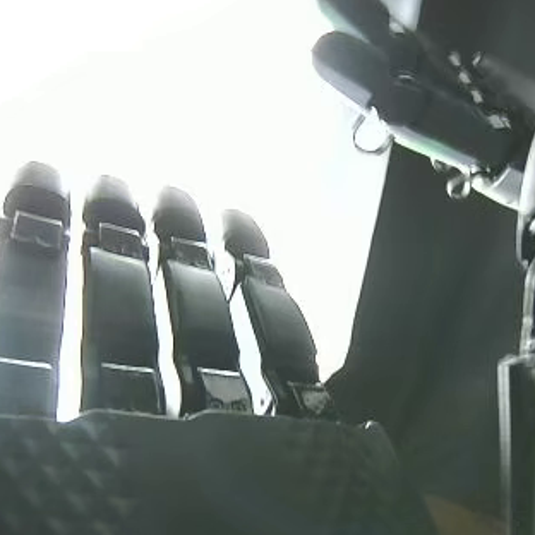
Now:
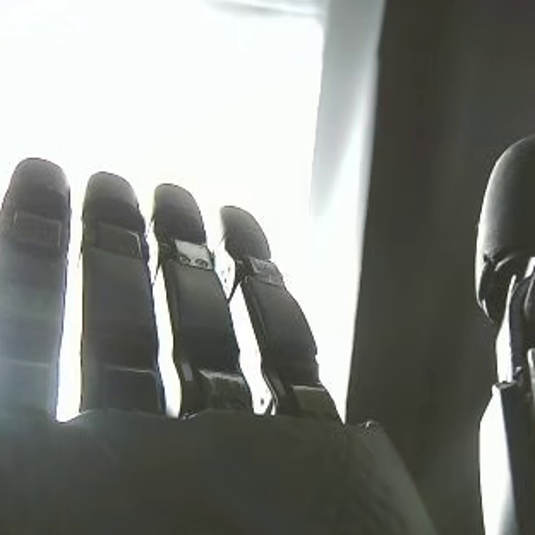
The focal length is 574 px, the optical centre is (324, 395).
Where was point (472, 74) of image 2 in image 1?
[516, 0]
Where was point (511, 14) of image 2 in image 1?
out of view
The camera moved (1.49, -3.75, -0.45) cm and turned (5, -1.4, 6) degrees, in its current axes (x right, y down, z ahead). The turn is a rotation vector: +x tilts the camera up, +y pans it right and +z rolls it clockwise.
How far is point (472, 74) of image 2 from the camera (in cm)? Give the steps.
Same point in image 1: (516, 0)
Lens distortion: too large to triangulate
Estimated depth ≈ 78.1 cm
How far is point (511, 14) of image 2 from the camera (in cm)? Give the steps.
Same point in image 1: out of view, so can't triangulate
Estimated depth ≈ 73.6 cm
